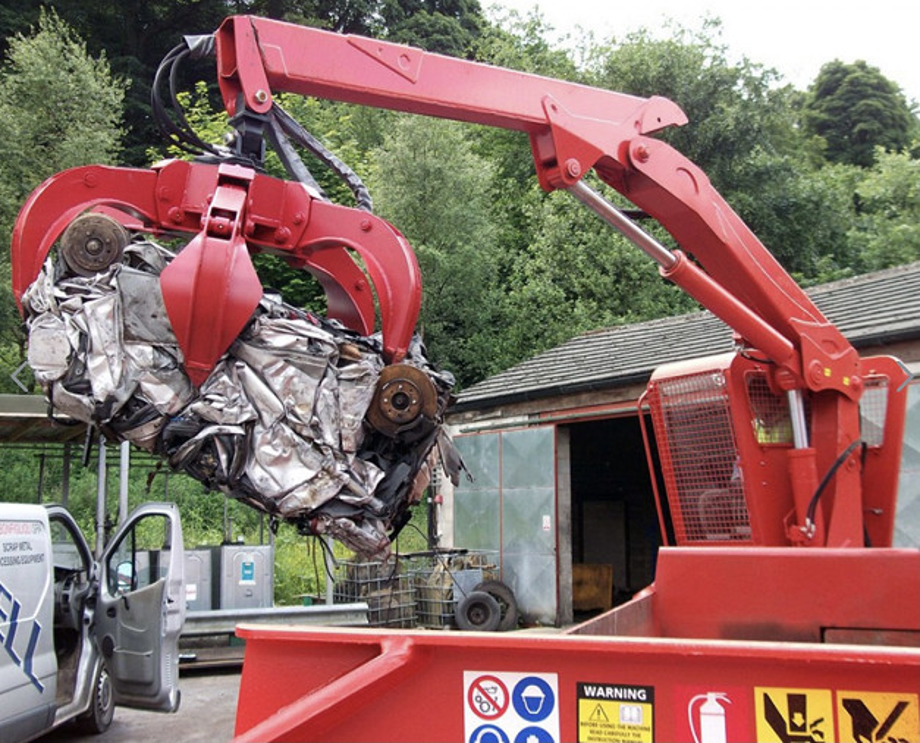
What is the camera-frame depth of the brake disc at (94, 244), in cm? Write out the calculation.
Opposite edges: (116, 220), (69, 269)
Actual size parallel to the image plane ≈ 31.6 cm
Size in pixels = √((116 − 69)² + (269 − 220)²) = 68 px
Focal length ≈ 940 px
Depth = focal length × actual size ÷ size in pixels = 940 × 31.6 ÷ 68 = 436.8 cm
